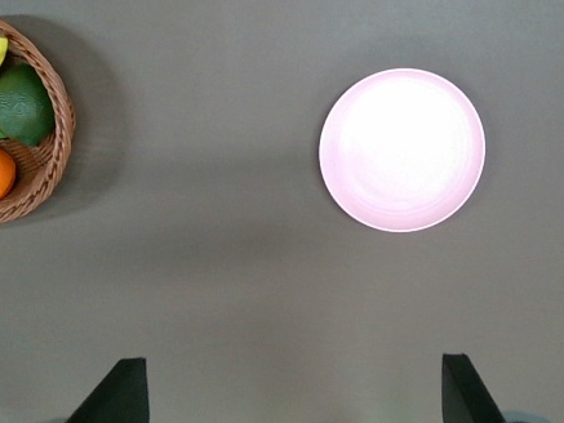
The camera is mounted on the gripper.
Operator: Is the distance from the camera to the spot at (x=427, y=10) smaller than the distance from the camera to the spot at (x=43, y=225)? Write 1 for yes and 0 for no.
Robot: 1
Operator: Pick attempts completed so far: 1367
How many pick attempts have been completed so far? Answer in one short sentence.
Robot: So far, 1367 pick attempts have been completed.
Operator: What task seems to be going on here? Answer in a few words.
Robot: Possibly moving fruit to a plate
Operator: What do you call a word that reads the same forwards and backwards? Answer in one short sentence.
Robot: It is called a palindrome.
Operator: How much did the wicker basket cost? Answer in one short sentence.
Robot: I can't tell the basket's price from the photo.
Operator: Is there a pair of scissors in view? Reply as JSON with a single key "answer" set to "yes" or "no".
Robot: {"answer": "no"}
